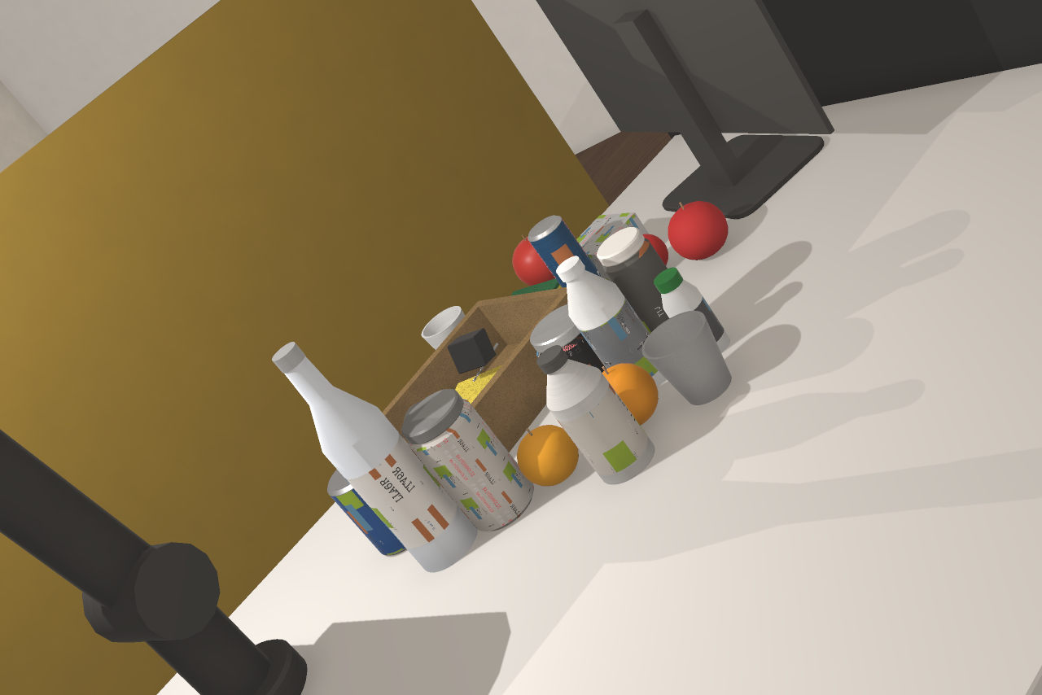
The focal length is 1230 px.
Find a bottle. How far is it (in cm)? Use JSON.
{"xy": [595, 417], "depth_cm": 125.3}
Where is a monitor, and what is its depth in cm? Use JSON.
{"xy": [700, 89], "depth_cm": 162.9}
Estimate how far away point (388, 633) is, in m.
1.327
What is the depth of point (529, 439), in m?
1.345
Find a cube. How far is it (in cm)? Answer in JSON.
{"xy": [471, 351], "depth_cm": 157.6}
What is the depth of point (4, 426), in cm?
171.1
